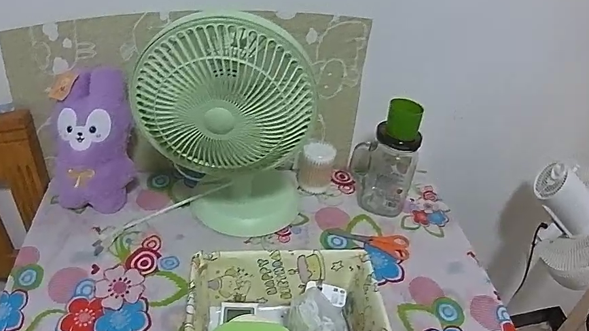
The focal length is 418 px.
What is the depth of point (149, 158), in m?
0.724
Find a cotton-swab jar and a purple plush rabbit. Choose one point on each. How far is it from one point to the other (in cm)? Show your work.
Cotton-swab jar: pixel (318, 168), depth ≈ 66.8 cm
Purple plush rabbit: pixel (93, 145), depth ≈ 59.1 cm
Offset across the image ≈ 34.9 cm
Depth offset = 66.8 - 59.1 = 7.7 cm
Distance = √(offset across the image² + depth offset²) = √(34.9² + 7.7²) = 35.7 cm
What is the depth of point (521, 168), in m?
0.802
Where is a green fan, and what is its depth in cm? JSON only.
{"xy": [225, 114], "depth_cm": 44.0}
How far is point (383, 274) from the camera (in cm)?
56.3
